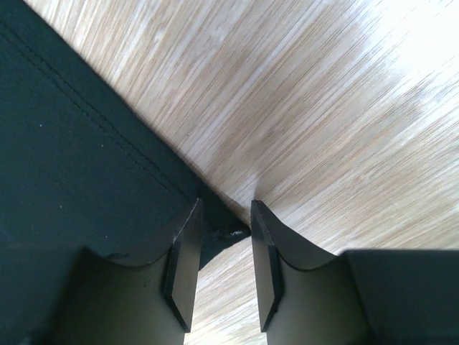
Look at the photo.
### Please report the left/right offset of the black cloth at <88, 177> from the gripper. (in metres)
left by 0.08

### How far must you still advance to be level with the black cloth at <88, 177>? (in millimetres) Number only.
24

